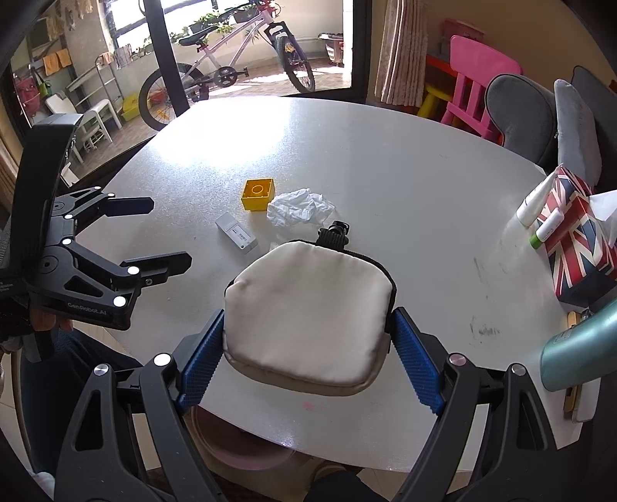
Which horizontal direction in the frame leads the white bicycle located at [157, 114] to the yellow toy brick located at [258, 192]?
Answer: right
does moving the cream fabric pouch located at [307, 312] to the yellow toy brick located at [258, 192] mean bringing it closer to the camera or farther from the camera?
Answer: farther
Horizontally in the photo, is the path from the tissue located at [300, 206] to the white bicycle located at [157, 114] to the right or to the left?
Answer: left
